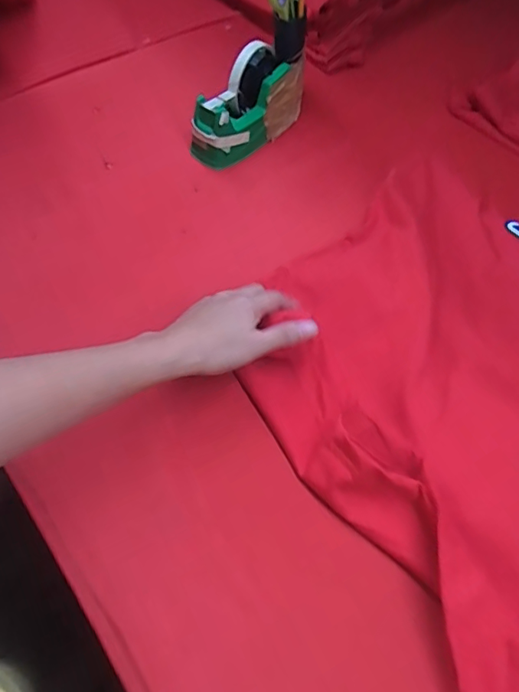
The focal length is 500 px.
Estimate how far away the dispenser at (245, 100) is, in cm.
59.8
